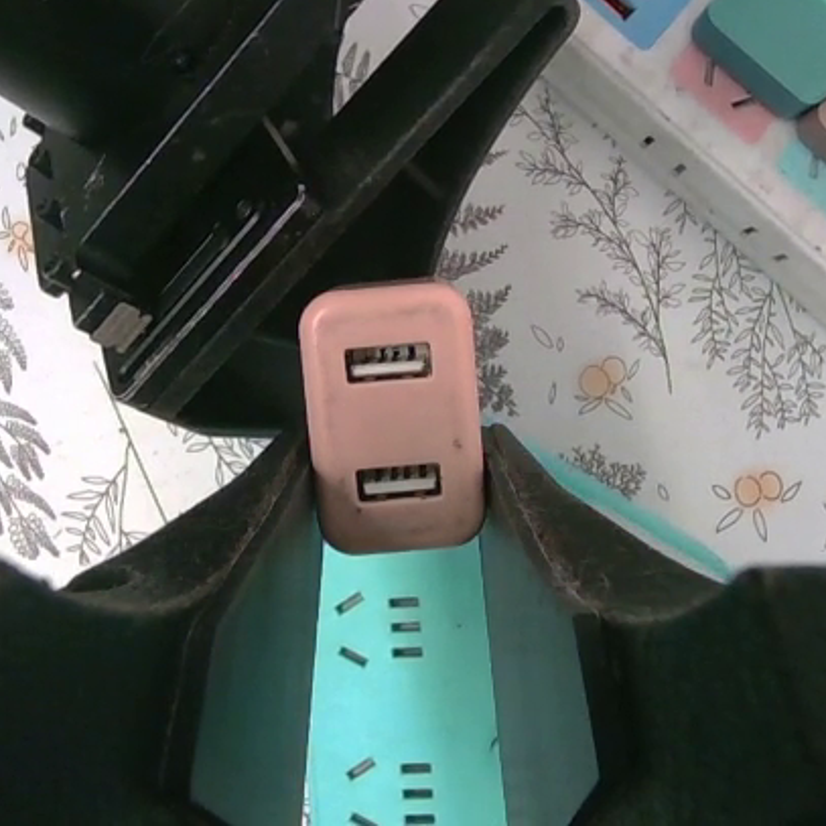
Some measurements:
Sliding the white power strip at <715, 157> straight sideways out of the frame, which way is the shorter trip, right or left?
right
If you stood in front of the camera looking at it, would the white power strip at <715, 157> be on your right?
no
